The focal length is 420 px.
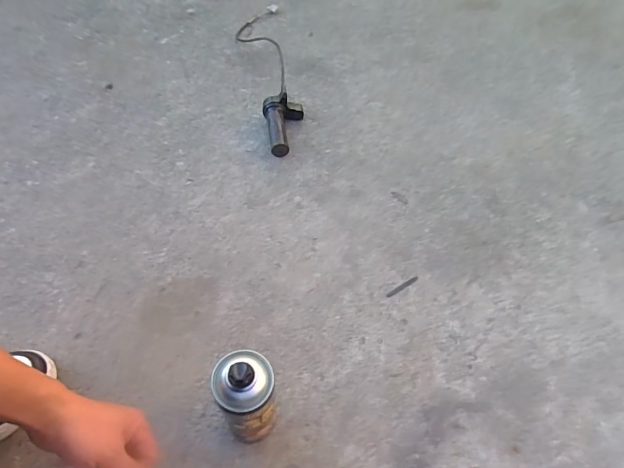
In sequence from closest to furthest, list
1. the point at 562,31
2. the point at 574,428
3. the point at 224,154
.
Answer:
the point at 574,428 → the point at 224,154 → the point at 562,31

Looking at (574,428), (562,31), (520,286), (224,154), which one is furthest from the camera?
(562,31)

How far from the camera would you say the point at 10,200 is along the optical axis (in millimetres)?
707

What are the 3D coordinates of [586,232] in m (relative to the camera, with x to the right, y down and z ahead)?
(0.462, -0.002, 0.732)

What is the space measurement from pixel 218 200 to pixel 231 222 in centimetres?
5.2

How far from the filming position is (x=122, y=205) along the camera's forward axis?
2.345 feet

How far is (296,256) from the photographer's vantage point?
2.229ft

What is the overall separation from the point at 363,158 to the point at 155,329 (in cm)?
47.4

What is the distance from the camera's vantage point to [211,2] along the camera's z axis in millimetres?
1050

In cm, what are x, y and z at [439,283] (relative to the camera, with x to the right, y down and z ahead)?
(19.7, 7.8, 65.7)

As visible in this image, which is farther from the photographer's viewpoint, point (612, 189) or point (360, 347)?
point (612, 189)

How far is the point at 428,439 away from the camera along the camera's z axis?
1.737 ft

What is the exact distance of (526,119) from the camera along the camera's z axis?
35.26 inches

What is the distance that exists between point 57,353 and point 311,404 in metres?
0.360

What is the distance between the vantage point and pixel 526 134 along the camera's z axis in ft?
2.878

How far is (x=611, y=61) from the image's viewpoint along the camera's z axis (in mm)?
1045

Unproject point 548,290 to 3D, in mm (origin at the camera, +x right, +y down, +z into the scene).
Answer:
(361, 88, 657)

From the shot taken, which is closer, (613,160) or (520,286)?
(520,286)

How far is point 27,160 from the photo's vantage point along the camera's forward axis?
759 mm

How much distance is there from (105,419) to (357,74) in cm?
81.9

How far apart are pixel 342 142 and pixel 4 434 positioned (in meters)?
0.691

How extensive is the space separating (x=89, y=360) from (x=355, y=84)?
0.733 meters
